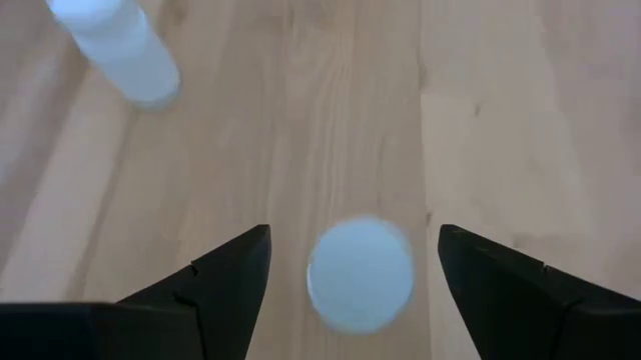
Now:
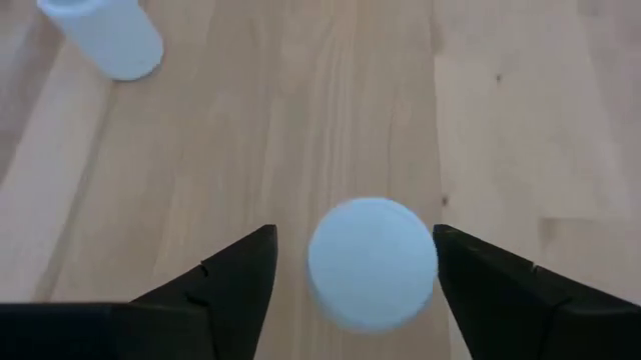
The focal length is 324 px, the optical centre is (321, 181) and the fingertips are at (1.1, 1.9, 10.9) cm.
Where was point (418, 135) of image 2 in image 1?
[405, 161]
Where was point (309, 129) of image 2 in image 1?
[309, 155]
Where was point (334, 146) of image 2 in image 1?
[331, 170]
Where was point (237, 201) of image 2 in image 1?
[245, 217]
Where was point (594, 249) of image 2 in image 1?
[558, 263]
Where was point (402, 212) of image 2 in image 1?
[390, 229]
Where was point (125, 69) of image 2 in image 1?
[144, 95]
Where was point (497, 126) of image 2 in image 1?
[475, 153]
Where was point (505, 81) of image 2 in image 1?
[482, 114]
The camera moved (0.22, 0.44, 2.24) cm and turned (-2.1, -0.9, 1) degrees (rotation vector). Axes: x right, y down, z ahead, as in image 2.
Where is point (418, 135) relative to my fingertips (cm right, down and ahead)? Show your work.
Match in image 1: (405, 161)
Lens distortion: small
Without the rotation = (405, 161) rotated by (2.1, 0.9, -1) degrees = (410, 147)
Shift in y = 147 - 135 = 12 px
Pixels from centre = 147 - 181 = -34 px
Depth = (focal length * move down - pixels from centre * move ahead) / shift = (324 * 0.44 - (-34) * 2.24) / 12 = (142.56 - (-76.16)) / 12 = 218.72 / 12 = 18.2 cm
Right of the camera = (x - centre x) * depth / focal length = (418 - 321) * 18.2 / 324 = 5.4 cm
Down from the camera = (y - centre y) * depth / focal length = (135 - 181) * 18.2 / 324 = -2.6 cm
Offset = (right, down, depth) - fingertips = (5.4, -2.6, 18.2) - (1.1, 1.9, 10.9) = (4.3, -4.5, 7.3) cm
Between the fingers? no
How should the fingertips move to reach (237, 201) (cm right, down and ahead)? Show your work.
Match in image 1: (245, 217)
Lens distortion: small
Without the rotation = (245, 217) rotated by (2.1, 0.9, -1) degrees = (251, 206)
Shift in x = 251 - 237 = 14 px
Pixels from centre = 251 - 321 = -70 px
Depth = (focal length * move right - pixels from centre * move ahead) / shift = (324 * 0.22 - (-70) * 2.24) / 14 = (71.28 - (-156.8)) / 14 = 228.08 / 14 = 16.3 cm
Right of the camera = (x - centre x) * depth / focal length = (237 - 321) * 16.3 / 324 = -4.2 cm
Down from the camera = (y - centre y) * depth / focal length = (201 - 181) * 16.3 / 324 = 1.0 cm
Offset = (right, down, depth) - fingertips = (-4.2, 1.0, 16.3) - (1.1, 1.9, 10.9) = (-5.3, -0.9, 5.4) cm
Between the fingers? no
